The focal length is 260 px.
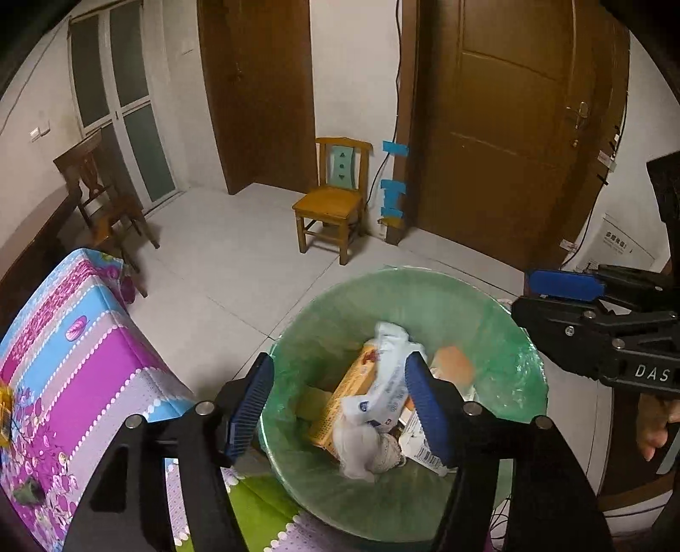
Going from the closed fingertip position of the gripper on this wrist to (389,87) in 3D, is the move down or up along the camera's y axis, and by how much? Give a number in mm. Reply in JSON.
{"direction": "up", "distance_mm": 828}

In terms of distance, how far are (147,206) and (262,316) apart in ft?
5.559

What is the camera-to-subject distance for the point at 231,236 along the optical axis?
1433mm

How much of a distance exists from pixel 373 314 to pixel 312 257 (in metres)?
1.028

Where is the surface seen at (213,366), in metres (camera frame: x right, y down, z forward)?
(-0.494, 0.304, 0.902)

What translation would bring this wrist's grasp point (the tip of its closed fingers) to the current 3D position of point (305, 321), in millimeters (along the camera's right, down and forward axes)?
(-30, -6, 96)

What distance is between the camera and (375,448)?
0.737 feet

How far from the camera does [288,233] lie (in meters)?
1.423

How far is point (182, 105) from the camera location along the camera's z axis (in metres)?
1.355

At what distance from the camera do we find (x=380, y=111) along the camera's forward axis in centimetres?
89.1

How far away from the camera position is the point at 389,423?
247 millimetres

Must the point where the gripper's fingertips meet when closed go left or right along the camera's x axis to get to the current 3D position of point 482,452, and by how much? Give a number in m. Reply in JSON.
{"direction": "right", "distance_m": 0.039}

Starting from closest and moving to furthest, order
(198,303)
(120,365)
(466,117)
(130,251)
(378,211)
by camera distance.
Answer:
1. (120,365)
2. (466,117)
3. (198,303)
4. (378,211)
5. (130,251)

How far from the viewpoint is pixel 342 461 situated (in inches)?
7.99

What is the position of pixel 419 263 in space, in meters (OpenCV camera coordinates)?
(0.391, -0.124, 1.244)

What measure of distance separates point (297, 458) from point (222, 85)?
1.947 metres

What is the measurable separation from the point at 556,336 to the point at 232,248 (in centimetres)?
146.7

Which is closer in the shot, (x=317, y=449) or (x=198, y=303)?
(x=317, y=449)

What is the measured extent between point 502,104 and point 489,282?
0.869 meters

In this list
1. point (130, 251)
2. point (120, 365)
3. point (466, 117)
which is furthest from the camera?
point (130, 251)

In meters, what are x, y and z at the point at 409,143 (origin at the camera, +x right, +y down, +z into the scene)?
(0.285, -0.599, 0.931)

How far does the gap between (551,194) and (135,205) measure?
230.3 cm

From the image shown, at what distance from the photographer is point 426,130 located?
101.5 centimetres

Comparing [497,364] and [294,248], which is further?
[294,248]

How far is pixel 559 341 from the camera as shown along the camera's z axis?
0.096 metres

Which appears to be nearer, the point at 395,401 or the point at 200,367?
the point at 395,401

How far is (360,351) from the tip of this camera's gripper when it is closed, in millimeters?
182
